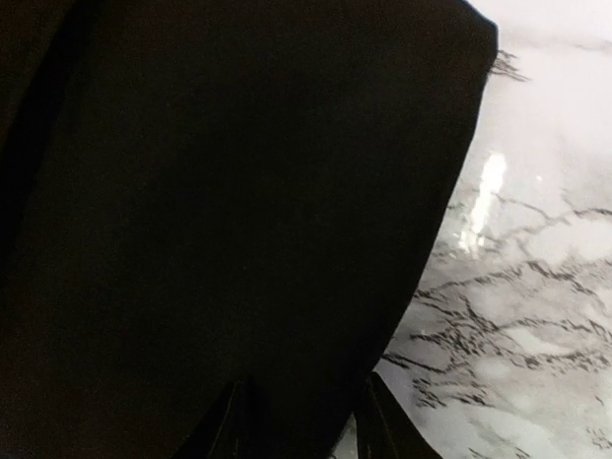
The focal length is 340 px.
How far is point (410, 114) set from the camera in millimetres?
91

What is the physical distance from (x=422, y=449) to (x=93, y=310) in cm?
11.0

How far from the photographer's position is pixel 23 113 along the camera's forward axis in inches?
4.13

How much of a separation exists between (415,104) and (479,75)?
0.99 inches

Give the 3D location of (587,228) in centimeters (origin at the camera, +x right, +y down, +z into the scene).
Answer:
(8.5, 0.0, 7.8)

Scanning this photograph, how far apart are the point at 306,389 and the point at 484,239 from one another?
2.66 inches

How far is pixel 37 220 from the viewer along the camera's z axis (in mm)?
107

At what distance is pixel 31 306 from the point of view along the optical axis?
10.5cm

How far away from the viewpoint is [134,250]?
101mm

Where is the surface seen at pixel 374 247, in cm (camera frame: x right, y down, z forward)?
(1.8, 0.5, 9.1)

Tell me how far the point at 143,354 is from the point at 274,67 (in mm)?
101

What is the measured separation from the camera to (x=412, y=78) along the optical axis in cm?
9.1

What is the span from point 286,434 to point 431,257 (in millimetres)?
70

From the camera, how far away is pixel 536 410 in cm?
7.6

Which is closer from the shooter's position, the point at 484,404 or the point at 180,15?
the point at 484,404

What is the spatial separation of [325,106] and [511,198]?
0.062 meters

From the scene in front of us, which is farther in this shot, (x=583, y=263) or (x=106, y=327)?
(x=106, y=327)

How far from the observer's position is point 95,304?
0.102 meters

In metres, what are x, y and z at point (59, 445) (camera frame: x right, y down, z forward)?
(-0.103, 0.093, 0.097)

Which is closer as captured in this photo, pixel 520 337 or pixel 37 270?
pixel 520 337

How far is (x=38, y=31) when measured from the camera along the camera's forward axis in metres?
0.097
